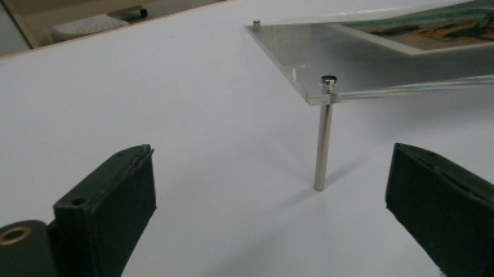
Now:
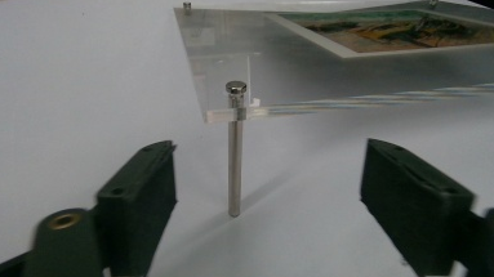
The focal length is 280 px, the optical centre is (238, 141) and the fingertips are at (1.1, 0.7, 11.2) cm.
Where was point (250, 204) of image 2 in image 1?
[333, 181]
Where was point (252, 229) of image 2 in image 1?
[336, 201]
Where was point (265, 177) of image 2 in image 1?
[343, 159]
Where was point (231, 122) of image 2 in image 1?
[325, 105]
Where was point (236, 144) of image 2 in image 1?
[326, 125]
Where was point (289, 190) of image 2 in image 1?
[367, 170]
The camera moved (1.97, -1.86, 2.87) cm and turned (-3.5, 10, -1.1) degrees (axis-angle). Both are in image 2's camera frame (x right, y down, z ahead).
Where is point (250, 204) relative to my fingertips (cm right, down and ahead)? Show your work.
Same point in image 1: (333, 181)
Lens distortion: small
Without the rotation = (333, 181) rotated by (3.5, -10, 1.1) degrees = (280, 164)
Parallax in y = 164 - 204 = -40 px
Pixels from centre = 164 - 141 = 23 px
Depth = (focal length * move down - pixels from centre * move ahead) / parallax = (280 * (-1.86) - 23 * 2.87) / (-40) = (-520.8 - 66.01) / (-40) = -586.81 / (-40) = 14.7 cm
Right of the camera = (x - centre x) * depth / focal length = (250 - 238) * 14.7 / 280 = 0.6 cm
Down from the camera = (y - centre y) * depth / focal length = (204 - 141) * 14.7 / 280 = 3.3 cm
Offset = (right, down, depth) - fingertips = (0.6, 3.3, 14.7) - (1.1, 0.7, 11.2) = (-0.5, 2.6, 3.5) cm
Would closing now pinch that exact spot? no
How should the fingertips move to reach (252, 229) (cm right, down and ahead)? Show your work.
Same point in image 1: (336, 201)
Lens distortion: small
Without the rotation = (336, 201) rotated by (3.5, -10, 1.1) degrees = (282, 182)
Parallax in y = 182 - 229 = -47 px
Pixels from centre = 182 - 141 = 41 px
Depth = (focal length * move down - pixels from centre * move ahead) / parallax = (280 * (-1.86) - 41 * 2.87) / (-47) = (-520.8 - 117.67) / (-47) = -638.47 / (-47) = 13.6 cm
Right of the camera = (x - centre x) * depth / focal length = (252 - 238) * 13.6 / 280 = 0.7 cm
Down from the camera = (y - centre y) * depth / focal length = (229 - 141) * 13.6 / 280 = 4.3 cm
Offset = (right, down, depth) - fingertips = (0.7, 4.3, 13.6) - (1.1, 0.7, 11.2) = (-0.4, 3.6, 2.4) cm
Would closing now pinch that exact spot? no
